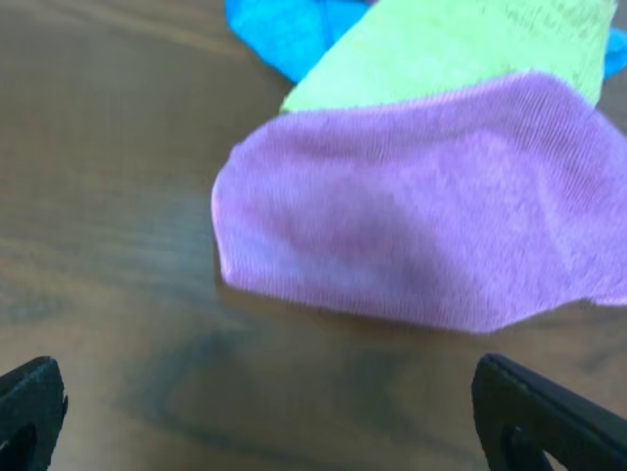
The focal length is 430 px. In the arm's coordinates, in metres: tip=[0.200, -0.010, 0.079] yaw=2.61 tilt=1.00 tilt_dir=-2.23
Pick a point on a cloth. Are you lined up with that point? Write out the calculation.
Cloth: at (461, 209)
Spot straight below the gripper: (216, 435)
Offset right in the picture ≈ 0.108 m
Offset up in the picture ≈ 0.098 m
Picture right, in the arm's axes = (cos(yaw), sin(yaw)) = (cos(2.61), sin(2.61)) = (-0.862, 0.507)
Picture up, in the arm's axes = (-sin(yaw), cos(yaw)) = (-0.507, -0.862)
Move = offset right × picture right + offset up × picture up = 0.108 × (-0.862, 0.507) + 0.098 × (-0.507, -0.862) = (-0.143, -0.030) m
New position = tip + move = (0.200, -0.010) + (-0.143, -0.030) = (0.057, -0.040) m
Length of the move = √((-0.143)² + (-0.030)²) = 0.146 m
Lined up (within 0.02 m)? 0.146 ≥ 0.02, so no
